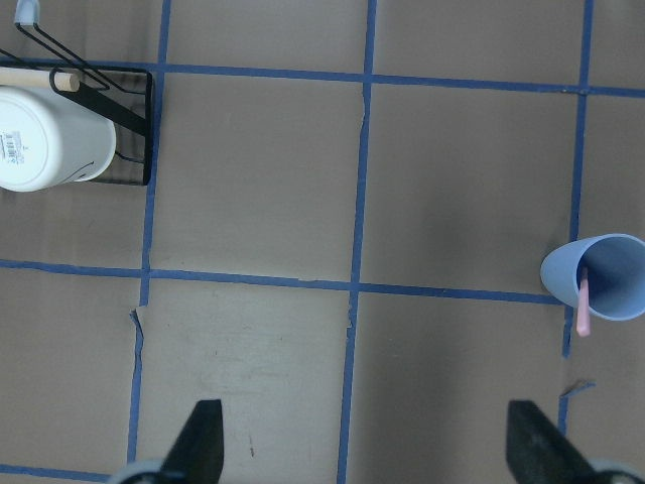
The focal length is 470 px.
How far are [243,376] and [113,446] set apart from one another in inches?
6.70

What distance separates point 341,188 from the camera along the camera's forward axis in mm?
532

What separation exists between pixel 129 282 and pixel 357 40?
381mm

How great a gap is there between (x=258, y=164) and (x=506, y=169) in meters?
0.281

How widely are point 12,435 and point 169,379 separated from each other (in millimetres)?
196

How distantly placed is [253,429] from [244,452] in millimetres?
28

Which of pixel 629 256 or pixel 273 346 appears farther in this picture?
pixel 273 346

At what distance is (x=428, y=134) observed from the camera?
1.740ft

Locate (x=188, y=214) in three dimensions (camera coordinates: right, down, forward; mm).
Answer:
(-157, -34, 537)

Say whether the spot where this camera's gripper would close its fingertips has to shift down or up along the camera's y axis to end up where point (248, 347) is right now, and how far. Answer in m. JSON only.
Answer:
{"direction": "down", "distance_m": 0.060}

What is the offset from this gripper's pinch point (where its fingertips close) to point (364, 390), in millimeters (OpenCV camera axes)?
(32, 108, 366)

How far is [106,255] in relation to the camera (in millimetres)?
539

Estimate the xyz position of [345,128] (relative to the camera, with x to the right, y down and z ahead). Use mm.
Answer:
(23, -132, 534)

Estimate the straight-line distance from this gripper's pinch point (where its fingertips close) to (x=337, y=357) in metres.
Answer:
0.375

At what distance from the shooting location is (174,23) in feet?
1.780

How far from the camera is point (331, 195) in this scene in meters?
0.533

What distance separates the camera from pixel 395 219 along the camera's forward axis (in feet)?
1.738

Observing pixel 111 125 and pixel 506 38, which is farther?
pixel 506 38

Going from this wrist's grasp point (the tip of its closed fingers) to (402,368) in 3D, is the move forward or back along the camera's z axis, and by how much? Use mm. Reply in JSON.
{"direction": "forward", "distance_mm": 365}

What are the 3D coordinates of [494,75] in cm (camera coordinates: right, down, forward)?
(19.2, -19.1, 52.9)

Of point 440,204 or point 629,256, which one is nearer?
point 629,256

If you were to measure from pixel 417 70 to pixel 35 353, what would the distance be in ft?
1.795

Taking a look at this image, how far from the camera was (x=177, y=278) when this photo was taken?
0.536 m

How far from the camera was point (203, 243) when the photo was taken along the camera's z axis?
53.6 cm

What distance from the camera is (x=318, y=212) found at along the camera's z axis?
0.533 meters
